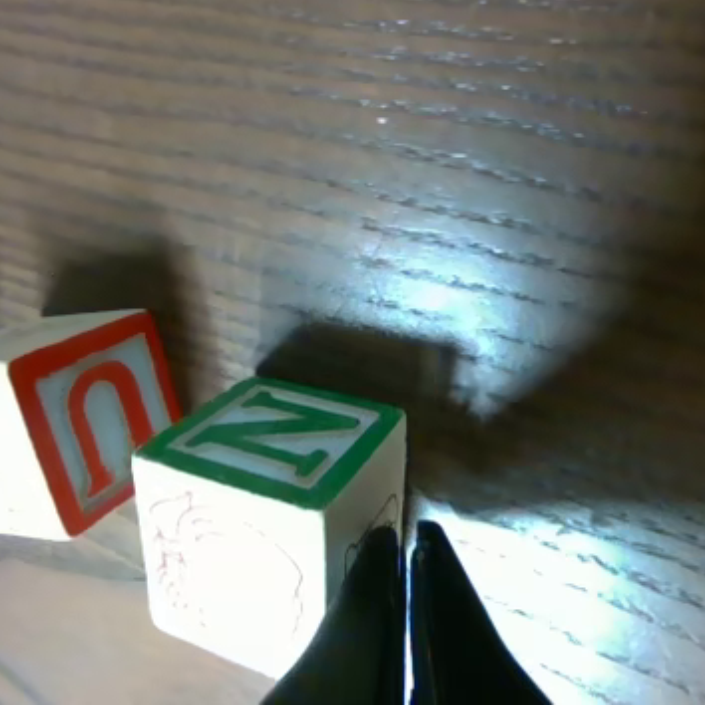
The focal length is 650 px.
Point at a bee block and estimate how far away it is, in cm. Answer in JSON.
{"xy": [267, 476], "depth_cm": 8.4}
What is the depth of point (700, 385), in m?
0.082
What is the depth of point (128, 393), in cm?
10.9
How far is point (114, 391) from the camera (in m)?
0.107
